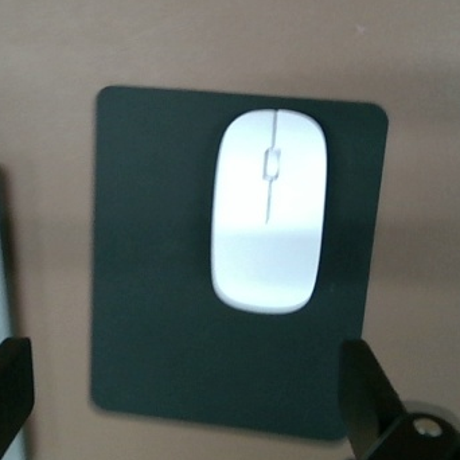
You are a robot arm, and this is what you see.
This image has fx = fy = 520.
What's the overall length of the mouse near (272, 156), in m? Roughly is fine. Taking its longest dimension, the mouse near (272, 156) measures about 0.11 m.
